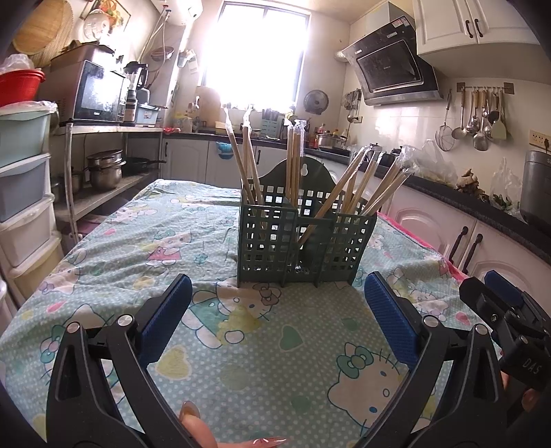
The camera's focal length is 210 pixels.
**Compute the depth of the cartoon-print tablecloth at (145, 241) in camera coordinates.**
It's 29.7 centimetres away.

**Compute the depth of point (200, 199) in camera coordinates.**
It's 54.5 centimetres away.

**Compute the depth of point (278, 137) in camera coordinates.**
It's 220.8 centimetres away.

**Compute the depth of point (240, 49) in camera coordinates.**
It's 187.6 centimetres away.

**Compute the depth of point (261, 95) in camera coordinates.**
It's 212.5 centimetres away.

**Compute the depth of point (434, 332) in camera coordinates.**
It's 5.4 centimetres away.

